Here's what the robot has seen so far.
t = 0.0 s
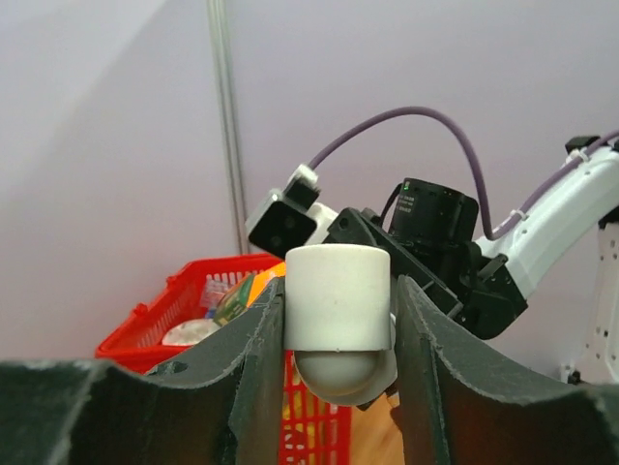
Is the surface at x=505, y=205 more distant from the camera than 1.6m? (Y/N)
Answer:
N
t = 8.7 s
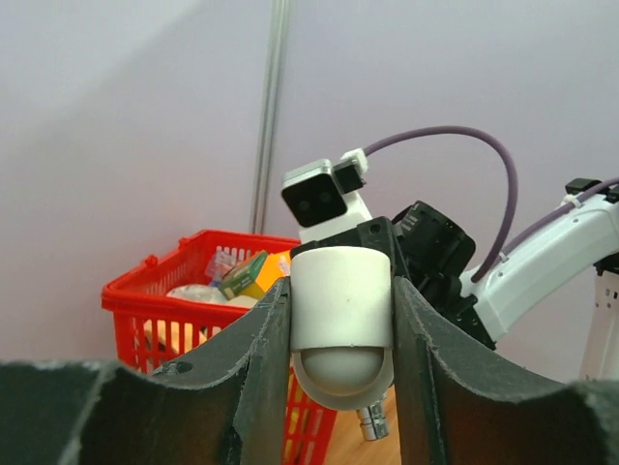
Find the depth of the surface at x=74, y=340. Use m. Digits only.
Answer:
0.734
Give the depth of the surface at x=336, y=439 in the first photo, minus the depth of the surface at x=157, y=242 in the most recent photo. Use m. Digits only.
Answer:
-0.300
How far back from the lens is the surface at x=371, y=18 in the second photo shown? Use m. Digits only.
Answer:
0.897
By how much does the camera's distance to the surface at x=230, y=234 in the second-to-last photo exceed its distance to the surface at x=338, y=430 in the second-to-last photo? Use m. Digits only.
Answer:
0.527
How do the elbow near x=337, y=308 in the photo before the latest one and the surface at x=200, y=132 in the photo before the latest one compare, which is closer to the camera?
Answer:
elbow near x=337, y=308 in the photo before the latest one
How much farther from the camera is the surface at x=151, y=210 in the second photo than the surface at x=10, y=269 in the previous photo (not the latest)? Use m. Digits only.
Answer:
0.179
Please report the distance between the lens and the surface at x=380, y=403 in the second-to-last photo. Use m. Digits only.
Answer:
0.736
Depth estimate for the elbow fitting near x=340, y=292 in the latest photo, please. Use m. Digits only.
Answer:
0.123
